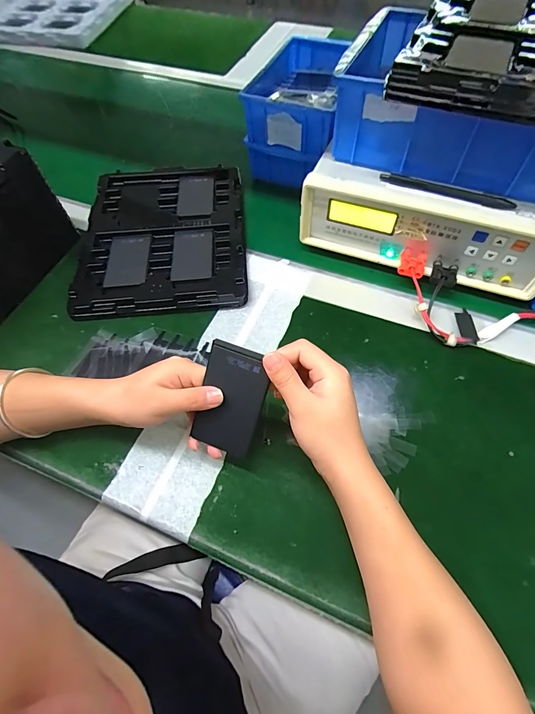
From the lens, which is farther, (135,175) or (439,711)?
(135,175)

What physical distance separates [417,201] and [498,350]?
18.8 centimetres

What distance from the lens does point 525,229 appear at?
356mm

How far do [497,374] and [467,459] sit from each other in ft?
0.358

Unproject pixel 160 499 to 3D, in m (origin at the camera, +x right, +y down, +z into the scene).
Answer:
(-0.100, 0.132, 0.328)

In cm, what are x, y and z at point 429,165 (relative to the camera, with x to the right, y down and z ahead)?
(17.6, -20.8, 38.3)

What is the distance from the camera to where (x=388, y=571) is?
243 millimetres

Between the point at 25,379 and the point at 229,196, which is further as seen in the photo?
the point at 229,196

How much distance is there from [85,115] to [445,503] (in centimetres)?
97.2

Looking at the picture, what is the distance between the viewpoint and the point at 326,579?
294 mm

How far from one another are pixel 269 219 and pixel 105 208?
0.835 feet

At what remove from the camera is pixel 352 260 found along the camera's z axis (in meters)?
0.471

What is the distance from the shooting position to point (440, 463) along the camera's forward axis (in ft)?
1.100

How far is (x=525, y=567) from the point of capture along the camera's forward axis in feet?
0.960

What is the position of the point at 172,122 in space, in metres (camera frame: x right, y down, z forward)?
(-0.186, -0.460, 0.691)

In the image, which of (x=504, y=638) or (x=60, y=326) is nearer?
(x=504, y=638)

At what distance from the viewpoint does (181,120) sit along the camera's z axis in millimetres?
683

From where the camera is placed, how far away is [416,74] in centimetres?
29.8

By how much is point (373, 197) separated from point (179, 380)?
0.291 metres

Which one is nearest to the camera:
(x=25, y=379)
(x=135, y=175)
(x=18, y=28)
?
(x=25, y=379)

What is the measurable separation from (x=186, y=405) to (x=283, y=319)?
19.0 cm

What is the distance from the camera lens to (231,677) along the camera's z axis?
0.359 meters

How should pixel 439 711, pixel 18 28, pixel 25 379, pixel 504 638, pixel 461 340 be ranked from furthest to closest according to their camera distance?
pixel 18 28 → pixel 461 340 → pixel 25 379 → pixel 504 638 → pixel 439 711
